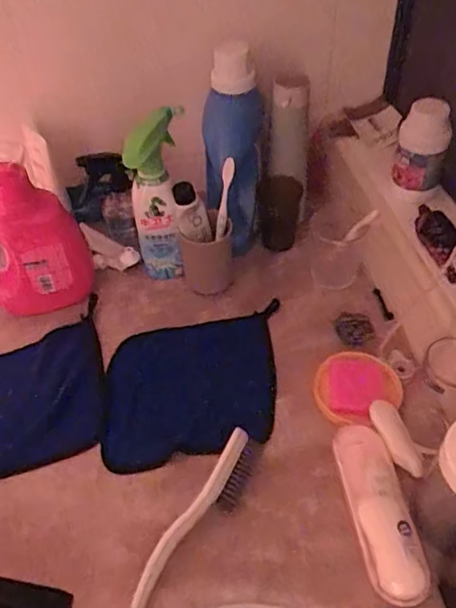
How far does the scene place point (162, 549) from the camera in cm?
52.3

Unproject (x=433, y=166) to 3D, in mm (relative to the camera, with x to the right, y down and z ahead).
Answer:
(259, -174, 683)

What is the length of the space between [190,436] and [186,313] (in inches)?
7.86

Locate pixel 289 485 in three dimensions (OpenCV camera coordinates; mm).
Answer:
(64, 188, 569)

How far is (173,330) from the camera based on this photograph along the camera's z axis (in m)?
0.74

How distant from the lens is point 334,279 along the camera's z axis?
2.556ft

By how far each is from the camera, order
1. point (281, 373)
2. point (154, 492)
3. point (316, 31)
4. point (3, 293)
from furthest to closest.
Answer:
point (316, 31), point (3, 293), point (281, 373), point (154, 492)

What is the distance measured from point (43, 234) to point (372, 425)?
0.46m

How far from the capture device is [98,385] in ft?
2.23

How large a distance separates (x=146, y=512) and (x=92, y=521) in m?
0.06

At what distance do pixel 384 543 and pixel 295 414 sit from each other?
0.547 ft

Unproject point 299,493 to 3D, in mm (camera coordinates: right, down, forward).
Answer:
(74, 194, 564)

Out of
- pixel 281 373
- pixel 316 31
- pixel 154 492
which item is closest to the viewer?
pixel 154 492

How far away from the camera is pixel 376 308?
2.481 ft

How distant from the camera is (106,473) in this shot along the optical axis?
602mm

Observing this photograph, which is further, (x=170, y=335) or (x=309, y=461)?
(x=170, y=335)

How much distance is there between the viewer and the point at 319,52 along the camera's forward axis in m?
0.88

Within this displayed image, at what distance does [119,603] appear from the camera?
0.52m

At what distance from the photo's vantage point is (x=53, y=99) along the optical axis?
2.849ft

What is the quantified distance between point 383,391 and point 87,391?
354 millimetres

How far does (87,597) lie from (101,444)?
15.1 centimetres

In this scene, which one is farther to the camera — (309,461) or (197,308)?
(197,308)

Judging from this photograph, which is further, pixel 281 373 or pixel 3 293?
pixel 3 293
